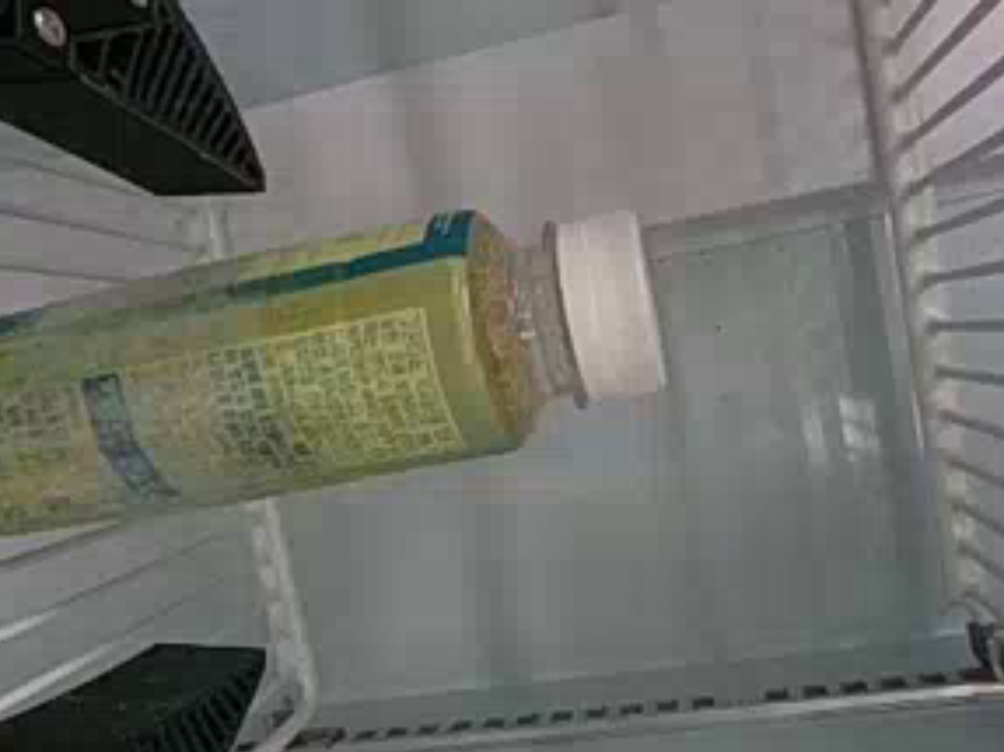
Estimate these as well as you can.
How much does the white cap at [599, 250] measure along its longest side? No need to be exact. 4cm
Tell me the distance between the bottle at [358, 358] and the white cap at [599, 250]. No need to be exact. 5cm
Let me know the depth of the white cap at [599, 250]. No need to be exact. 15cm
